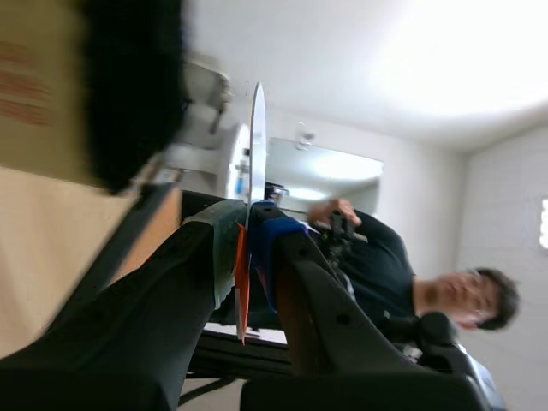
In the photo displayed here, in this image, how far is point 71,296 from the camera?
32.1 centimetres

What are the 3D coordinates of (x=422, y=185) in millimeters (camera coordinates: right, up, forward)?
(1047, 135, 2441)

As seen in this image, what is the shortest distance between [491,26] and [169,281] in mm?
1674

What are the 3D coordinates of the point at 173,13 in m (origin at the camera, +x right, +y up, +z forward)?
(-0.036, 0.064, 0.112)

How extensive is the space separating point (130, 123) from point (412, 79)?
1.904 meters

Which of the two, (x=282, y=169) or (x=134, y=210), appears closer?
(x=134, y=210)

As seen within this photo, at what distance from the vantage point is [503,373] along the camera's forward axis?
1.768 m

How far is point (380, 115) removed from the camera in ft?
7.137

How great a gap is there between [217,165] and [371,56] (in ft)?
4.015

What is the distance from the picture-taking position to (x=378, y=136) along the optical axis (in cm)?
246.4

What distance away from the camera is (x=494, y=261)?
2.018m

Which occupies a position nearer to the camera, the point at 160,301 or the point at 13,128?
the point at 160,301

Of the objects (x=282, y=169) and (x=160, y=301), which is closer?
(x=160, y=301)

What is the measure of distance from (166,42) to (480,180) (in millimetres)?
2612

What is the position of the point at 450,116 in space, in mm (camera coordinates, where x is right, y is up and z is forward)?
(1036, 531, 2006)

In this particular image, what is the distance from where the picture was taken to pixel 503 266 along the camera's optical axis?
1.941m

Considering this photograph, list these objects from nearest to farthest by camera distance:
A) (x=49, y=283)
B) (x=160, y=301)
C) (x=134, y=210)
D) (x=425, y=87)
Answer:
(x=160, y=301)
(x=49, y=283)
(x=134, y=210)
(x=425, y=87)

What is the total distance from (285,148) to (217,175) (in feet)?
1.879

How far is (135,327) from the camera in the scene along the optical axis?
0.207 feet

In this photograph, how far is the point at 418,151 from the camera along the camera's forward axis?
2.455m

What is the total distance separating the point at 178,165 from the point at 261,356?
192.7 centimetres

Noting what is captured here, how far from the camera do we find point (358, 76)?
183.3 cm

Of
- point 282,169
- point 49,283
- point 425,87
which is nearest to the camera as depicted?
point 49,283
